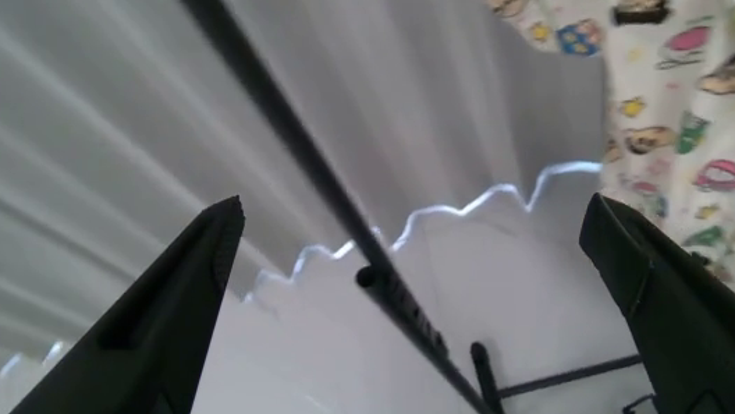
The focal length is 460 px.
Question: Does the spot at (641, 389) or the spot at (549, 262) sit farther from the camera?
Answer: The spot at (549, 262)

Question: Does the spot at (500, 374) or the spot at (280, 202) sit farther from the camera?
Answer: The spot at (280, 202)

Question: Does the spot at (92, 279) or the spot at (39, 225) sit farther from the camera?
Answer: The spot at (92, 279)

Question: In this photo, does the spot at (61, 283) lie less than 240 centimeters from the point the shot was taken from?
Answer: Yes

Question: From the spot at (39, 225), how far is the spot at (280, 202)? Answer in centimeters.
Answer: 57.7 centimeters

